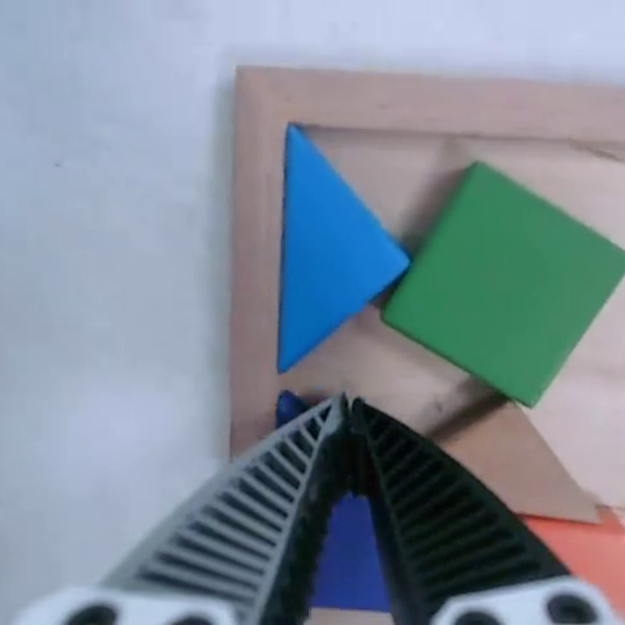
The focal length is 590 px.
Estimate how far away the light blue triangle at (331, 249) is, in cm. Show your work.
Actual span ≈ 2.4 cm
Edge pixels: (282, 248), (407, 252)
Span in the image = √((407 - 282)² + (252 - 248)²) = 125 px
Depth = focal length · actual span / span in the image = 590 · 2.4 / 125 = 11.3 cm
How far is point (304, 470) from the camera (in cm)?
10.3
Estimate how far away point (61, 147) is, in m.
0.115
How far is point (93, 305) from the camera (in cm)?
12.1
